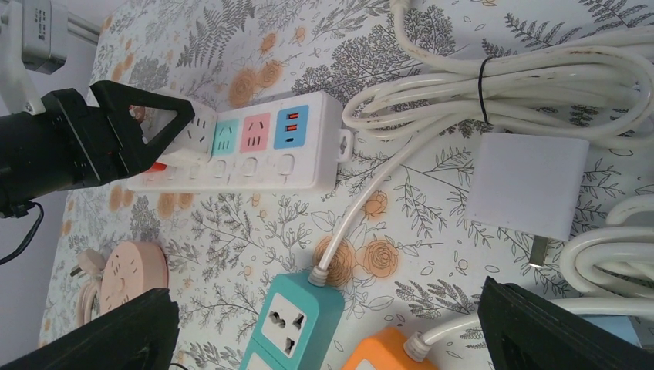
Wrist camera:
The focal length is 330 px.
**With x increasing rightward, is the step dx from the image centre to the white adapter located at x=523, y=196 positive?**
yes

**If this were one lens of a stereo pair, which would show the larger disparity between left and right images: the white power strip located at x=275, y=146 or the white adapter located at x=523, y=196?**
the white adapter

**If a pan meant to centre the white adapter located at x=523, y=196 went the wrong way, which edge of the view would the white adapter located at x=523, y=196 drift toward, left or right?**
right

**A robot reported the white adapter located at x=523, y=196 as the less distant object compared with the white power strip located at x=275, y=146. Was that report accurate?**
yes

